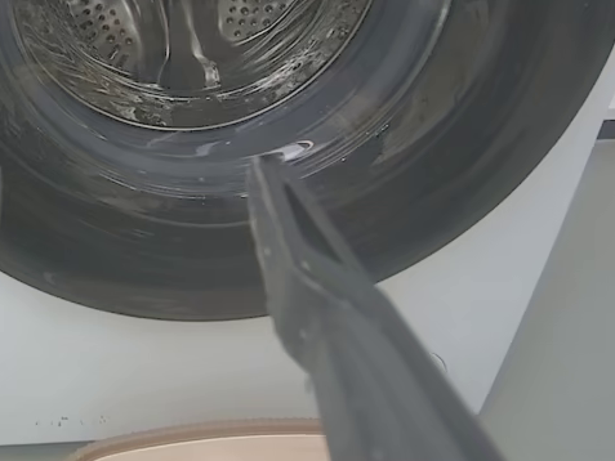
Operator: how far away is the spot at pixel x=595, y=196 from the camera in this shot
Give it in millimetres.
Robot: Looks like 1197 mm.
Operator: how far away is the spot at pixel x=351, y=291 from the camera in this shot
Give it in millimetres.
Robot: Looks like 74 mm.
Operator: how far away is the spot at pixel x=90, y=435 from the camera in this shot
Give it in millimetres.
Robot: Looks like 626 mm.
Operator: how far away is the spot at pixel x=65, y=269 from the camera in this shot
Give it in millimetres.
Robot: Looks like 450 mm.
